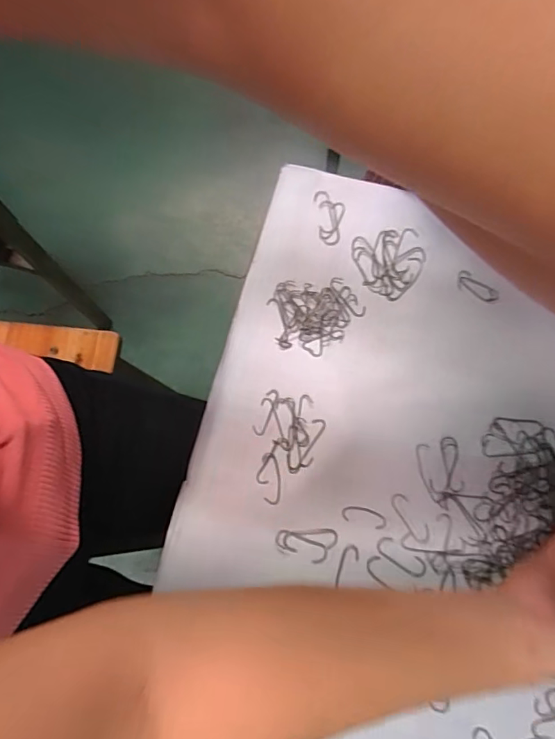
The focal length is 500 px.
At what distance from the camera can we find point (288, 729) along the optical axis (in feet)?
0.780

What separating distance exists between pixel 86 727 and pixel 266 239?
14.82 inches

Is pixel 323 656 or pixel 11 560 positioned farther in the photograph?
pixel 11 560

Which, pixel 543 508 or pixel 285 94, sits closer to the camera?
pixel 285 94

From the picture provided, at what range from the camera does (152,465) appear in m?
0.528

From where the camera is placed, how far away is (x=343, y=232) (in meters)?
0.467

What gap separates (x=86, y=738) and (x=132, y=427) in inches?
14.01

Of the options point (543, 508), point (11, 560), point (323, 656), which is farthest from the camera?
point (543, 508)

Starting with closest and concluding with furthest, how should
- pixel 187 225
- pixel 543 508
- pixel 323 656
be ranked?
1. pixel 323 656
2. pixel 543 508
3. pixel 187 225

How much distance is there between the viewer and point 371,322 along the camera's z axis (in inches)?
17.53

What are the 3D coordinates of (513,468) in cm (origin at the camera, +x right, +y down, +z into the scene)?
(19.3, 8.1, 41.1)

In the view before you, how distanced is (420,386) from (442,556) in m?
0.138

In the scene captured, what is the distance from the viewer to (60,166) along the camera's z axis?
130.5 cm

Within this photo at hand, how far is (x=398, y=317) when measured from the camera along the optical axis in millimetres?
446

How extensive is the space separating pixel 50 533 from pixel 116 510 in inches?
4.75

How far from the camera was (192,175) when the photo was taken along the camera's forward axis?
4.572 ft

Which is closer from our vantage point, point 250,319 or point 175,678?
point 175,678

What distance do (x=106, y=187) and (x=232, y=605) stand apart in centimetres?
133.0

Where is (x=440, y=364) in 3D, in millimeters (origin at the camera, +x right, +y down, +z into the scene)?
(141, -5, 433)

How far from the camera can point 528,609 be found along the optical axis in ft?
0.959

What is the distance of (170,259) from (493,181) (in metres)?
1.295

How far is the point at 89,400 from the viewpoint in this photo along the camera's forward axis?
52.6cm

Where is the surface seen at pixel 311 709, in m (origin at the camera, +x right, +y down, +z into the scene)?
(0.017, 0.164, 0.241)
